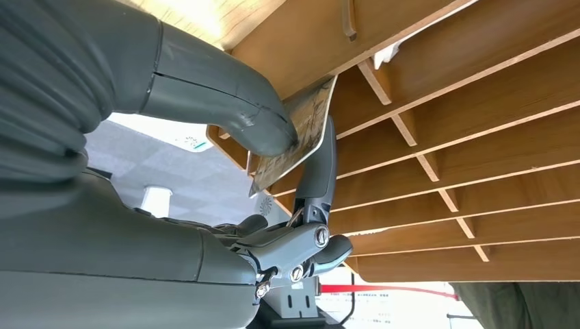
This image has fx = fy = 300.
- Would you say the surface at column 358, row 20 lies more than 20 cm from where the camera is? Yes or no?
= No.
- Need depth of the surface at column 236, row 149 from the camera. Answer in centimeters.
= 18.8
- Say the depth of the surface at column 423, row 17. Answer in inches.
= 4.0
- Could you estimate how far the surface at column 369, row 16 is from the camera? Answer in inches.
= 4.6
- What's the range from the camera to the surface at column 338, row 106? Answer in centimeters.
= 15.9
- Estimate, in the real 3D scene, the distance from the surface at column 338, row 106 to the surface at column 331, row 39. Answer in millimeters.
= 38
